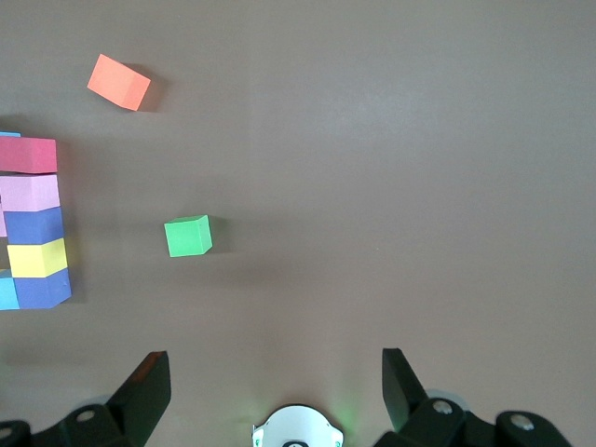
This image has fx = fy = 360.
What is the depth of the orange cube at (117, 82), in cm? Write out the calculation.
Actual size ≈ 6.0 cm
Edge pixels: (109, 100), (126, 66)
Size in pixels = √((126 − 109)² + (100 − 66)²) = 38 px
Distance from the camera = focal length × actual size / size in pixels = 360 × 6.0 / 38 = 56.8 cm
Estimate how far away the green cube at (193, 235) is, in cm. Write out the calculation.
Actual size ≈ 7.3 cm
Edge pixels: (167, 238), (209, 234)
Size in pixels = √((209 − 167)² + (238 − 234)²) = 42 px
Distance from the camera = focal length × actual size / size in pixels = 360 × 7.3 / 42 = 62.6 cm
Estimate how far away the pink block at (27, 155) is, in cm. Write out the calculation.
Actual size ≈ 5.8 cm
Edge pixels: (27, 172), (29, 138)
Size in pixels = √((29 − 27)² + (172 − 138)²) = 34 px
Distance from the camera = focal length × actual size / size in pixels = 360 × 5.8 / 34 = 61.4 cm
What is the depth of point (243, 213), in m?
0.671
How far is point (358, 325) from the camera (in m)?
0.708
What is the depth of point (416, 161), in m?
0.643
